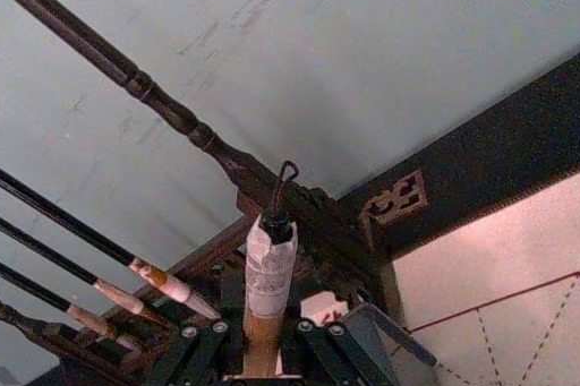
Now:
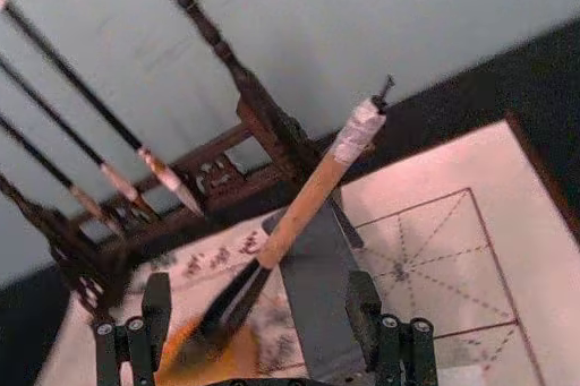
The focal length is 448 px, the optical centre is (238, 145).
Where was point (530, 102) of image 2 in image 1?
out of view
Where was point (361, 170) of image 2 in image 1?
[418, 234]
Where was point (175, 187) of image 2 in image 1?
[182, 297]
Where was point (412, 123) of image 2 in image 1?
[473, 164]
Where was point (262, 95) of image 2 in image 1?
[264, 178]
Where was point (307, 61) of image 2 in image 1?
[324, 103]
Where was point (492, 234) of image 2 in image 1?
out of view
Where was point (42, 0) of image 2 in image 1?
[8, 88]
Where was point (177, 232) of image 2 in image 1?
hidden
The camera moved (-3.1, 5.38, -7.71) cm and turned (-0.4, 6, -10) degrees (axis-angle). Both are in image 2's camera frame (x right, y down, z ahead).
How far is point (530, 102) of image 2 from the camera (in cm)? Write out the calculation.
Match in image 1: out of view, so can't triangulate
Depth ~ 32.6 cm
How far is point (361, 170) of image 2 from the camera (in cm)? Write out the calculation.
Match in image 1: (418, 234)
Lens distortion: small
With the camera's turn undone = (418, 234) rotated by (0.4, -6, 10) degrees = (349, 253)
Disparity in y = 253 - 170 = 83 px
Pixels from centre = 253 - 145 = 108 px
Depth = (focal length * move down - pixels from centre * move ahead) / disparity = (448 * 5.38 - 108 * (-7.71)) / 83 = (2410.24 - (-832.68)) / 83 = 3242.92 / 83 = 39.1 cm
